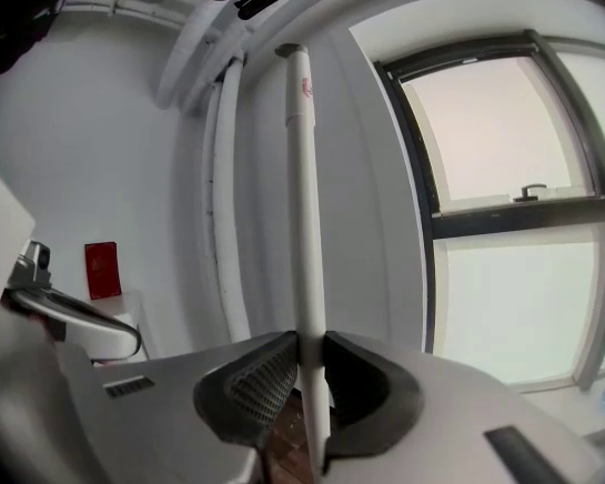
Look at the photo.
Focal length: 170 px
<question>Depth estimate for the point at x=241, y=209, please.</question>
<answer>The point at x=241, y=209 appears at a camera distance of 97.2 cm.</answer>
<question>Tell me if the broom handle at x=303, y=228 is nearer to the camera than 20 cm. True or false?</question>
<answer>True</answer>
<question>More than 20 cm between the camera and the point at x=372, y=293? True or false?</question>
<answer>True</answer>
